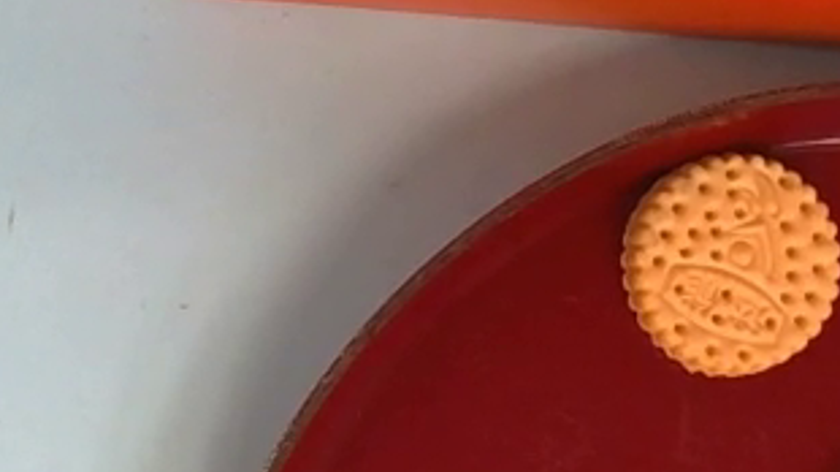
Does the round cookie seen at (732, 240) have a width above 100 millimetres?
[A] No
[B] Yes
[A] No
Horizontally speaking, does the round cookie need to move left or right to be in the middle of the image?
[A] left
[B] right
[A] left
